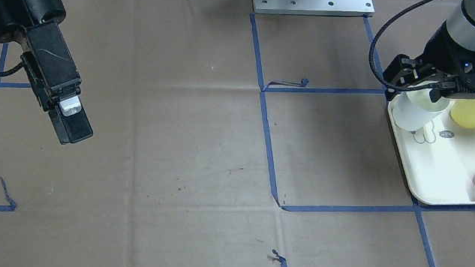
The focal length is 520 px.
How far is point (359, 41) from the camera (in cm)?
104.9
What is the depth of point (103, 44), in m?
1.014
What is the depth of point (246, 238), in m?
0.836
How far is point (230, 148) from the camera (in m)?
0.919
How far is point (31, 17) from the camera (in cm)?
46.6
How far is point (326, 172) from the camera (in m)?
0.903
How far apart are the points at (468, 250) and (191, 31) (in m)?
0.623
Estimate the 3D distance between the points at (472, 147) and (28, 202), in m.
0.785
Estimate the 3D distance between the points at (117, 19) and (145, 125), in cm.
24.9
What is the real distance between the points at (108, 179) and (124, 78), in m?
0.213
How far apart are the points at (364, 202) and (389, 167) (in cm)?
8.4
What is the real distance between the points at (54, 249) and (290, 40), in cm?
60.2
